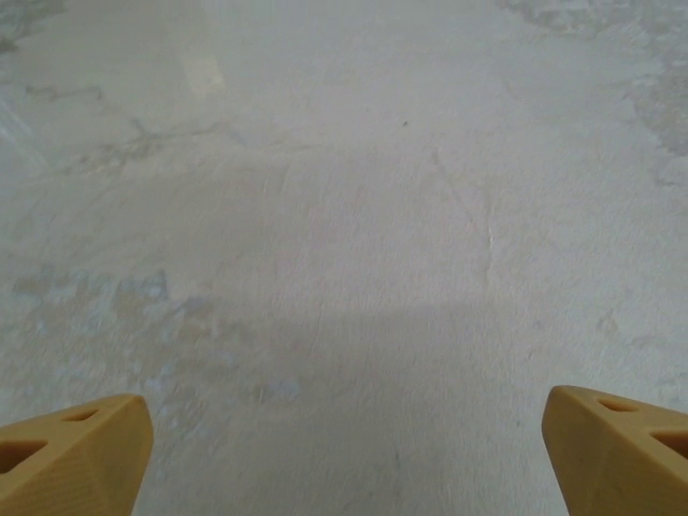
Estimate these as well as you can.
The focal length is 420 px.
### depth of point [257, 333]
Tell me briefly.
Roughly 17.8 cm from the viewpoint.

### depth of point [569, 487]
Tell me briefly.
Roughly 8.5 cm from the viewpoint.

### depth of point [515, 348]
Tell me briefly.
Roughly 16.9 cm from the viewpoint.

